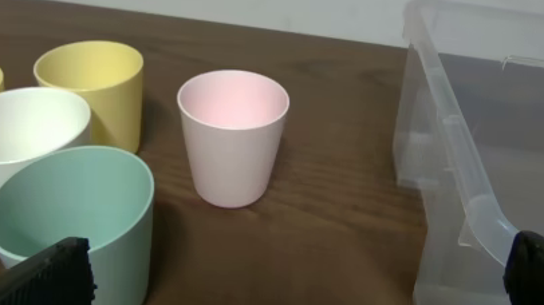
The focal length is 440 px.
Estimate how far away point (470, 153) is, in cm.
19.3
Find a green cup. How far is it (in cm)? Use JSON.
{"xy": [81, 191], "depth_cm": 25.4}
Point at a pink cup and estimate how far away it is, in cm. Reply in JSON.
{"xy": [232, 102], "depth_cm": 34.2}
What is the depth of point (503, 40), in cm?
36.8
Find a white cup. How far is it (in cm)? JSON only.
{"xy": [27, 122], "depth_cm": 29.2}
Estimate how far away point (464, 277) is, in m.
0.198
